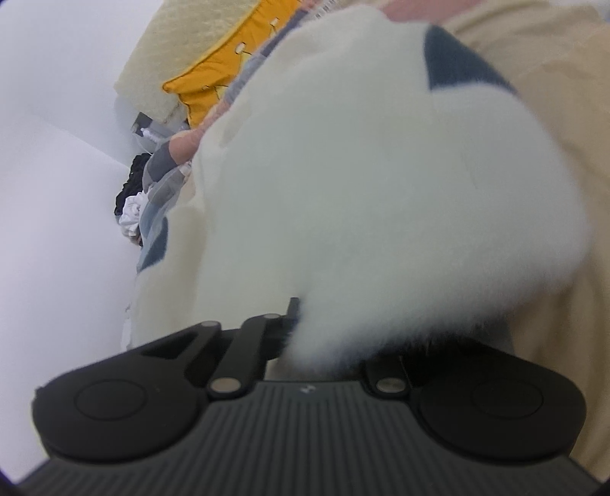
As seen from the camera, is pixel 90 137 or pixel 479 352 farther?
pixel 90 137

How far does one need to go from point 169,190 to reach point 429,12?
812mm

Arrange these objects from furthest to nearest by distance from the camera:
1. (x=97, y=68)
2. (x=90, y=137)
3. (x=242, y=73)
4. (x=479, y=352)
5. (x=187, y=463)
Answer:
(x=90, y=137)
(x=97, y=68)
(x=242, y=73)
(x=479, y=352)
(x=187, y=463)

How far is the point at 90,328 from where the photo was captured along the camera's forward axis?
0.899 metres

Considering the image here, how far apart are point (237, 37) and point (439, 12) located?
2.658 feet

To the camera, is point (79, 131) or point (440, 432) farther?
point (79, 131)

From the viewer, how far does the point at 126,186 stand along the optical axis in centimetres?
124.3

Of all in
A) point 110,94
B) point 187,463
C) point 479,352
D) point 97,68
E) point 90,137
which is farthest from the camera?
point 90,137

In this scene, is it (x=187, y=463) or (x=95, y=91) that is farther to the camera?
(x=95, y=91)

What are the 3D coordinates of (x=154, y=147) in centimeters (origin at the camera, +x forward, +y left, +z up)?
(131.2, 84.5, 48.2)

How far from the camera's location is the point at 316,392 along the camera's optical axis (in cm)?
5.5

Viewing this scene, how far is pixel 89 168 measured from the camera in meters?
1.223

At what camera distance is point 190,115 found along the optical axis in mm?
956

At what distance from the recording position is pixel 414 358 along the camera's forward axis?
0.070 m

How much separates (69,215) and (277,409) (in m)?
1.563

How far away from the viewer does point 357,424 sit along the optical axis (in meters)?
0.045

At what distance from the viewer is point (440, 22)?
229mm

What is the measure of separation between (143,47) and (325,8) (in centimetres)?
89.8

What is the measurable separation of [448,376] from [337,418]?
0.097ft

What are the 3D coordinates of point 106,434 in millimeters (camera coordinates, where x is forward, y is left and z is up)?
(32, 38, -37)

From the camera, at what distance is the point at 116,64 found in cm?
95.5

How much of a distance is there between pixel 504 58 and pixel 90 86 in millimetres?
1709

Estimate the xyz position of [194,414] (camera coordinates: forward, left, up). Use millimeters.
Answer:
(44, 23, -35)
